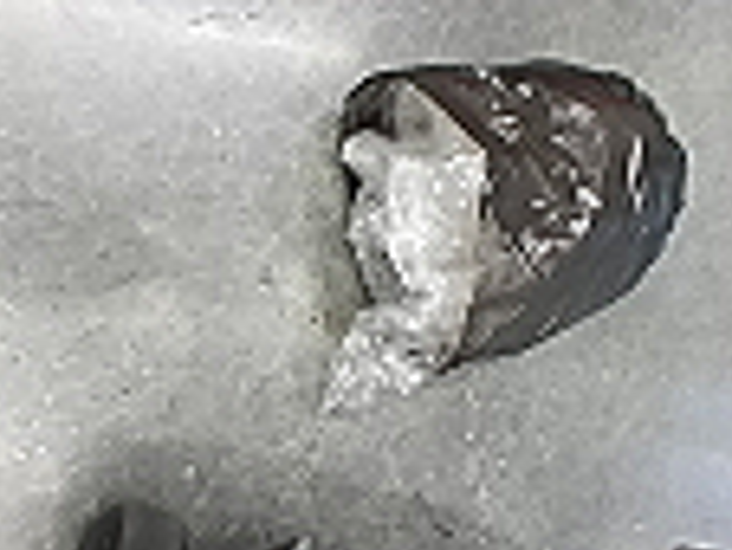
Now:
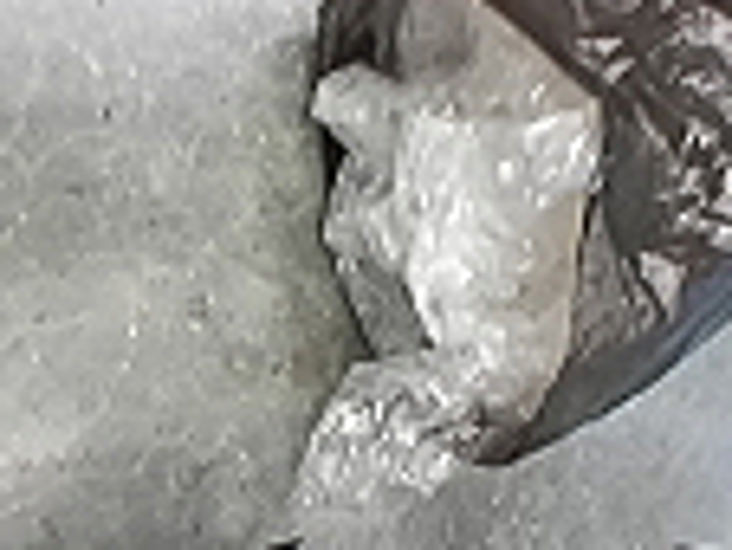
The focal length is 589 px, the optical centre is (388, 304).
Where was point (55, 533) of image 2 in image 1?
[173, 408]
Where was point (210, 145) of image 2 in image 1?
[278, 177]
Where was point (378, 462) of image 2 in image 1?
[375, 370]
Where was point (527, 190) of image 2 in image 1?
[451, 196]
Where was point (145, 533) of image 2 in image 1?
[227, 417]
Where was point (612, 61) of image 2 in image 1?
[512, 129]
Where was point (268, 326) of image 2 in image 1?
[309, 291]
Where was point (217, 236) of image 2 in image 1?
[280, 232]
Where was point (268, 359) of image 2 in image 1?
[307, 312]
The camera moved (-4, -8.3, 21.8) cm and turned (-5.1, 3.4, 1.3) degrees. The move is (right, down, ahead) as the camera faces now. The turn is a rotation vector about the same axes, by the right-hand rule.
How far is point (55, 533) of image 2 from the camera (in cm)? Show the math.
In image 1: (173, 408)
Lens distortion: small
With the camera's turn undone = (173, 408) rotated by (5.1, -3.4, -1.3) degrees = (137, 362)
Disparity in y = 362 - 533 = -171 px
Pixels from centre = 362 - 304 = 58 px
Depth = (focal length * move down - pixels from centre * move ahead) / disparity = (589 * (-8.3) - 58 * 21.8) / (-171) = (-4888.7 - 1264.4) / (-171) = -6153.1 / (-171) = 36.0 cm
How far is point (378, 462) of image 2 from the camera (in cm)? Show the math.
In image 1: (375, 370)
Lens distortion: small
With the camera's turn undone = (375, 370) rotated by (5.1, -3.4, -1.3) degrees = (341, 318)
Disparity in y = 318 - 462 = -144 px
Pixels from centre = 318 - 304 = 14 px
Depth = (focal length * move down - pixels from centre * move ahead) / disparity = (589 * (-8.3) - 14 * 21.8) / (-144) = (-4888.7 - 305.2) / (-144) = -5193.9 / (-144) = 36.1 cm
